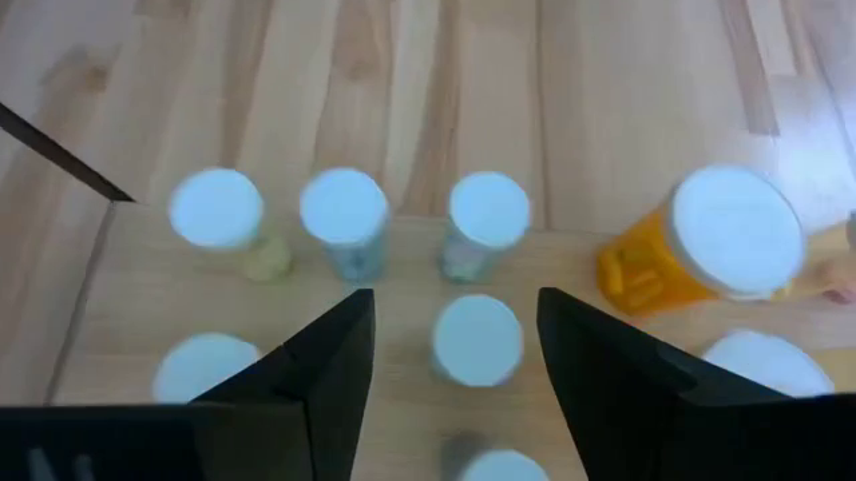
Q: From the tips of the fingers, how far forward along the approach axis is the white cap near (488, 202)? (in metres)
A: 0.041 m from the fingertips.
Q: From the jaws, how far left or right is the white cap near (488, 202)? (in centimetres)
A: Close to 1.0 cm to the right.
